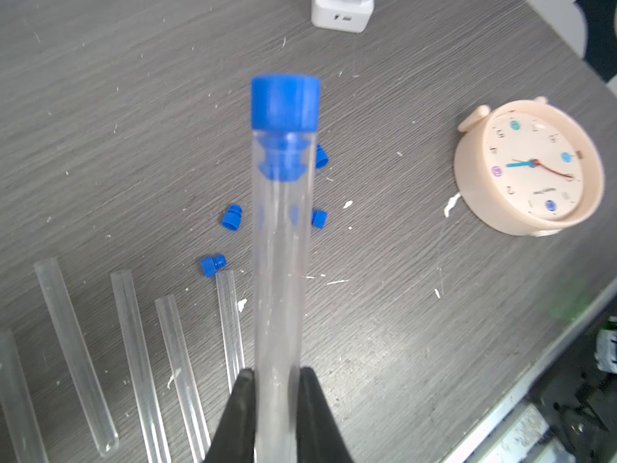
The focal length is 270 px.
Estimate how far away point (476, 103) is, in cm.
31.5
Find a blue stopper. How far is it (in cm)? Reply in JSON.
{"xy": [233, 216], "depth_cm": 24.8}
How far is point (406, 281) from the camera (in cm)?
25.7
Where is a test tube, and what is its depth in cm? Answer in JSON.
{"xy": [48, 270], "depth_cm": 22.9}
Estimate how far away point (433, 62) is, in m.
0.323
